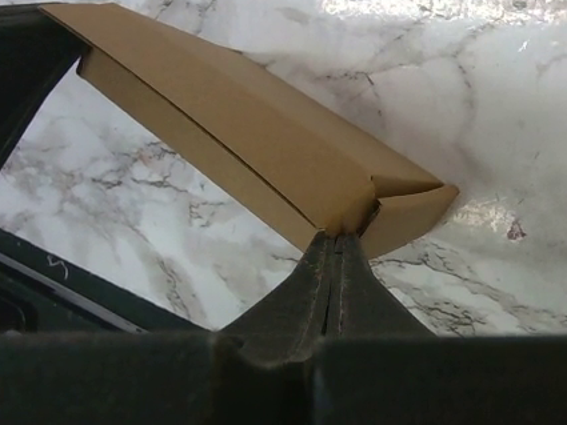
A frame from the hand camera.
Within 5 centimetres, is the end effector aimed at the box at pixel column 236, row 121? Write 1 for yes and 0 for no. -> 1
How far does the arm still need to advance before the fingertips are even with the box at pixel column 236, row 121? No need to be exact. Answer in a sentence. -> The approach-axis offset between the TCP and the box at pixel column 236, row 121 is 4 centimetres.
